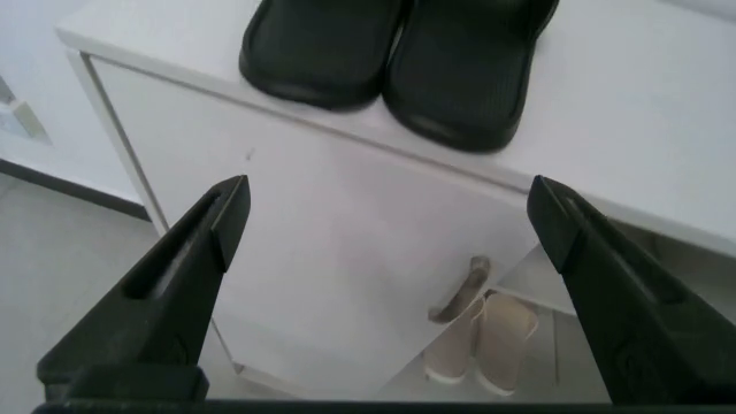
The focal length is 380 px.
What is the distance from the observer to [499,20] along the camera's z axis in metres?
0.242

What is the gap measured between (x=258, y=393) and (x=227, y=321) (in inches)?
11.21

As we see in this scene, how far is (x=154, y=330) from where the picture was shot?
0.068 meters

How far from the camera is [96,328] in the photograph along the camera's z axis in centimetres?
6.6

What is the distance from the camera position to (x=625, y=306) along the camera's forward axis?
80 millimetres

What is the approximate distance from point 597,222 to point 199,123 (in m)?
0.219

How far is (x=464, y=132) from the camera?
7.34 inches

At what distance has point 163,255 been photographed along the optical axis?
8.5 centimetres

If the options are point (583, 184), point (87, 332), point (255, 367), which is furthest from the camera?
point (255, 367)

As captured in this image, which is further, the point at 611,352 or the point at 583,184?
the point at 583,184

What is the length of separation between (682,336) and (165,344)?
0.097m

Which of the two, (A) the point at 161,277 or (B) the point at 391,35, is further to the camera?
(B) the point at 391,35

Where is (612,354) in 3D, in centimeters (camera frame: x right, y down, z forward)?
(5.6, 3.4, 8.5)

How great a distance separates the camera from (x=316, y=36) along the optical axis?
0.688 feet

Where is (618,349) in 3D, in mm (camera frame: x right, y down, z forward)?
(56, 32, 82)

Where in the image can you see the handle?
(460, 293)

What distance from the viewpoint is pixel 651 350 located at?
0.072 m
